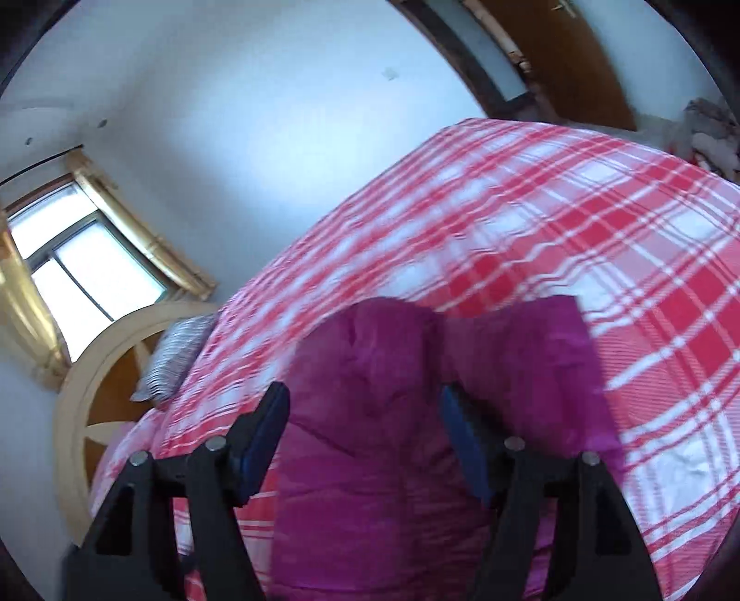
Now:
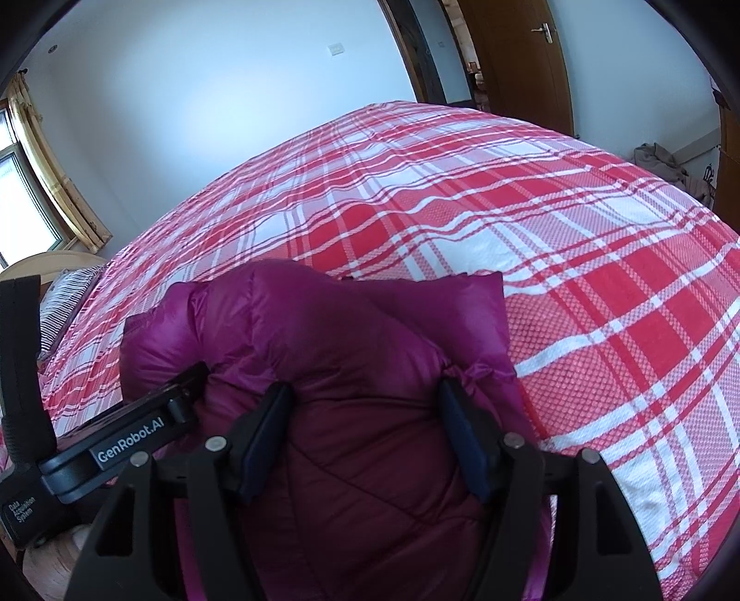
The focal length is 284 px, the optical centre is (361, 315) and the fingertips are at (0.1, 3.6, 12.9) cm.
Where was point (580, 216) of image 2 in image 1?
[653, 244]
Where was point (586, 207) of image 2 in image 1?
[657, 233]
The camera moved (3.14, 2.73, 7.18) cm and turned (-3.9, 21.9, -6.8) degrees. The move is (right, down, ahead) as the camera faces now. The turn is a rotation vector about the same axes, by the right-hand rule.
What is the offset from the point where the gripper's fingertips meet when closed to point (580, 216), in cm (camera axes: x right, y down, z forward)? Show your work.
Match in image 1: (653, 244)
Lens distortion: too large to triangulate
Depth ≈ 15.8 cm
Right of the camera ≈ 16.6 cm
Down from the camera ≈ -7.5 cm
From the fingertips = (right, down, depth) − fingertips = (16.6, -7.5, 15.8) − (0.1, 3.6, 12.9) = (16.5, -11.1, 2.9) cm
Would the fingertips close on that exact spot? no
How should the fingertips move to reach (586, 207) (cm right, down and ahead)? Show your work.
Match in image 1: (657, 233)
Lens distortion: too large to triangulate
Depth ≈ 16.1 cm
Right of the camera ≈ 18.0 cm
Down from the camera ≈ -8.6 cm
From the fingertips = (right, down, depth) − fingertips = (18.0, -8.6, 16.1) − (0.1, 3.6, 12.9) = (17.9, -12.2, 3.2) cm
Would the fingertips close on that exact spot? no
